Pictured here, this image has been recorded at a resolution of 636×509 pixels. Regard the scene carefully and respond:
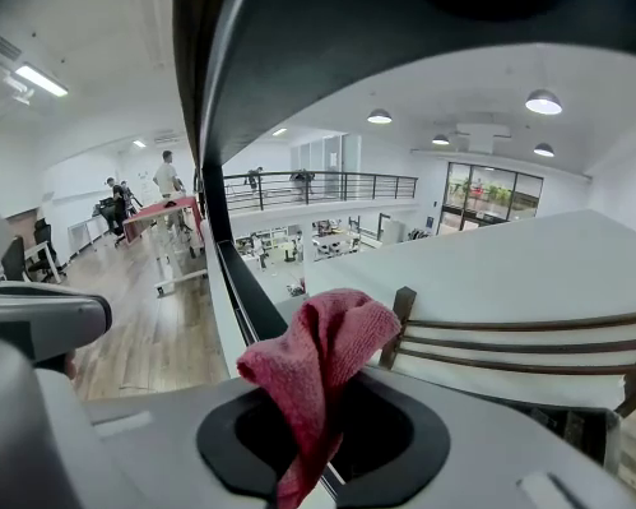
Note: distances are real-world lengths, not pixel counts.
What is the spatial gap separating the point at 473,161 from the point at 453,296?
5.934m

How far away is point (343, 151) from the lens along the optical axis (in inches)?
224.71

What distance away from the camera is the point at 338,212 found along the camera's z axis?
515.4 cm

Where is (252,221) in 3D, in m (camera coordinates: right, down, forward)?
(-1.411, -0.728, 4.102)

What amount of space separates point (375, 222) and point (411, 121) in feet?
15.469

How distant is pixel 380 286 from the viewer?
1.928m

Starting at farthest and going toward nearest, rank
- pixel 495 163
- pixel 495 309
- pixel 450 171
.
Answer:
pixel 450 171
pixel 495 163
pixel 495 309

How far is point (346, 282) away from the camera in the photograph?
248.1cm

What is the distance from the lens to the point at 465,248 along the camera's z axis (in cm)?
112.1

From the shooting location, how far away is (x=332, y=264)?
269.9 centimetres

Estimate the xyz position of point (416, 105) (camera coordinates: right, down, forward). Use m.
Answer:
(2.398, -3.857, 3.914)

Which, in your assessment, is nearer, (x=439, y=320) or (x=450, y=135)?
(x=439, y=320)

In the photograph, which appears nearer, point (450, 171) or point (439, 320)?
point (439, 320)

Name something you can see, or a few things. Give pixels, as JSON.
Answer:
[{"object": "red cloth", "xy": [314, 351]}, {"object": "dark wooden handrail", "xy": [207, 96]}]

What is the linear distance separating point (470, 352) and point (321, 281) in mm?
2258

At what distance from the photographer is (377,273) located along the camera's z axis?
1.939 metres

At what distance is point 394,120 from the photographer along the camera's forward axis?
4584mm

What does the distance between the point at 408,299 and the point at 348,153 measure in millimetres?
5283
